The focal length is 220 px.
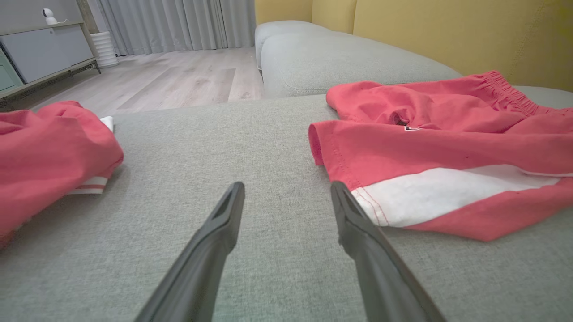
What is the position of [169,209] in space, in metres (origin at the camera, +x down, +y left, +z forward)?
(0.031, 0.094, 0.174)

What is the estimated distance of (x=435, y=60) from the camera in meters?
0.786

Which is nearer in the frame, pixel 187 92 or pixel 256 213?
pixel 256 213

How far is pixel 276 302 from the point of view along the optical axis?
4.84 inches

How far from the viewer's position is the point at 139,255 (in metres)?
0.145

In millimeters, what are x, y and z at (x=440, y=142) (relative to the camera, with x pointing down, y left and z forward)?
(-23, -121, 171)

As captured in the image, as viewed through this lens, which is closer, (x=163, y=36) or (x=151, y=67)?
(x=151, y=67)

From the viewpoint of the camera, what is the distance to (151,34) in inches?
117.34

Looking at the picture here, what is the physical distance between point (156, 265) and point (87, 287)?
0.140 ft

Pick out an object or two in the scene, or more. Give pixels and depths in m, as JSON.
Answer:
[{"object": "garment", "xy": [447, 143], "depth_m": 0.169}]

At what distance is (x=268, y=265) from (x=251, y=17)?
12.142 feet

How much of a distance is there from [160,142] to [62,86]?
268.2 centimetres

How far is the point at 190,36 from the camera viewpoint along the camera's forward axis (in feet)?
10.028

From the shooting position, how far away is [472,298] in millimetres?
121

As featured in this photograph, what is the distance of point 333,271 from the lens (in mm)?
134

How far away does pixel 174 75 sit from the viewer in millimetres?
2028

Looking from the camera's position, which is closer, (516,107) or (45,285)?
(45,285)

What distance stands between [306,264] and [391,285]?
83 millimetres
